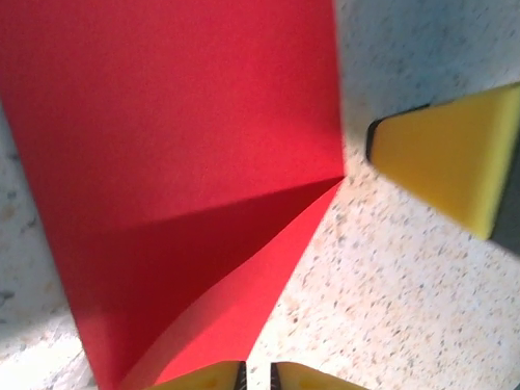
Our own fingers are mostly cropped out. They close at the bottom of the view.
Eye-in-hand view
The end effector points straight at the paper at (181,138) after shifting 0.023 metres left and 0.043 metres up.
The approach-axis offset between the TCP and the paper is 0.051 metres.
